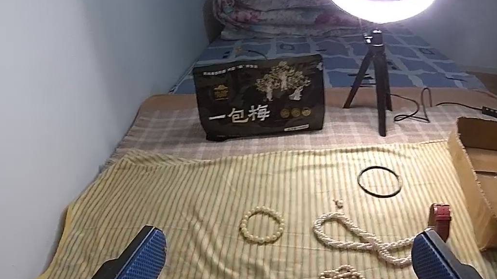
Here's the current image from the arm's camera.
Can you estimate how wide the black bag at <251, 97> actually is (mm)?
143mm

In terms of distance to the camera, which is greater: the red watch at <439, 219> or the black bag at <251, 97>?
The black bag

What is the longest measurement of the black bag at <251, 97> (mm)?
234mm

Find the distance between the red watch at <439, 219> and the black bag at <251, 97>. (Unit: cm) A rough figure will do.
38cm

